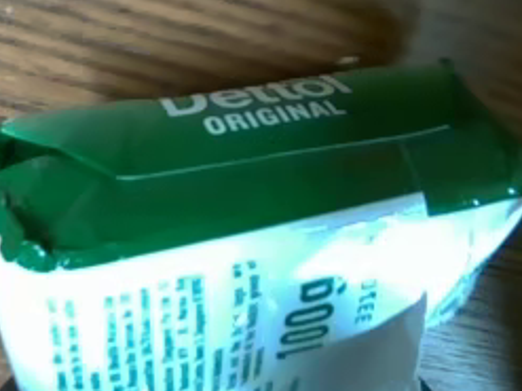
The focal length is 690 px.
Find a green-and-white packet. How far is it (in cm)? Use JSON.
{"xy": [239, 235], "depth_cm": 5.6}
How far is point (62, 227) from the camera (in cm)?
5.4
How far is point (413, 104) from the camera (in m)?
0.072
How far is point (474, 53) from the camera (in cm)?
9.5
